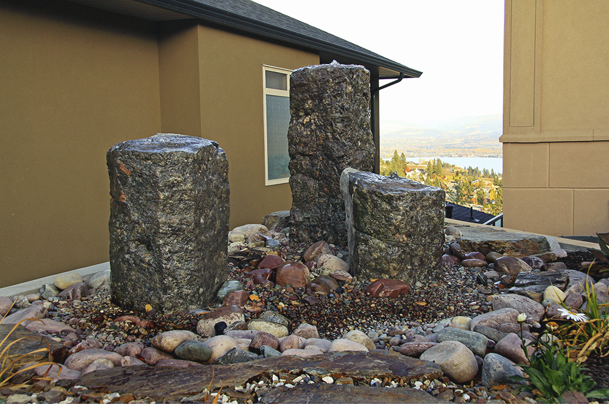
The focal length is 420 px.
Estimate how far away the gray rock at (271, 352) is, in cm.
251.4
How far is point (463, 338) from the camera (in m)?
2.617
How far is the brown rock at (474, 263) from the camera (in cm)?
427.0
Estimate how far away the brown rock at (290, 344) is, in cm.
267.8
